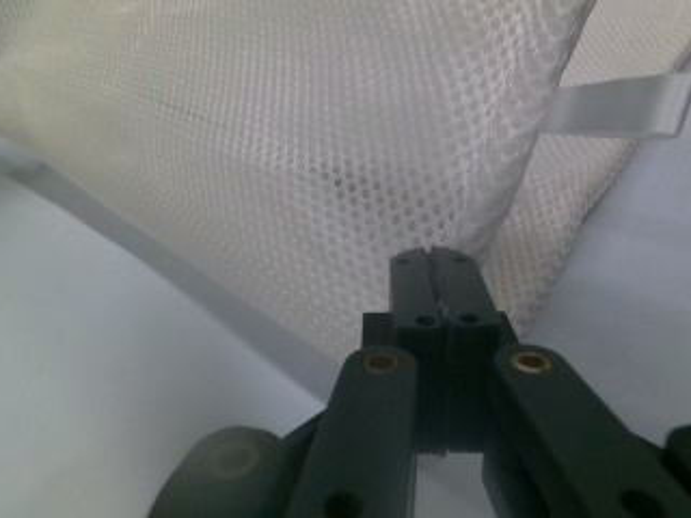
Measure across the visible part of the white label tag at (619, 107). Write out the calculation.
Real size ~ 1.3 cm
Edge pixels: (619, 80), (619, 137)
Size in the image = 137 - 80 = 57 px
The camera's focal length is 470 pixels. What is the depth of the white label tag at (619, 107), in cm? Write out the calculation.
Depth = focal length * real size / size in the image = 470 * 1.3 / 57 = 10.7 cm
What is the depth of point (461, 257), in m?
0.106
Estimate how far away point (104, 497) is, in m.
0.159
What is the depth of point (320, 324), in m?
0.155
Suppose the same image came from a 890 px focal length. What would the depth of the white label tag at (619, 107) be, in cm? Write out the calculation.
Depth = focal length * real size / size in the image = 890 * 1.3 / 57 = 20.3 cm
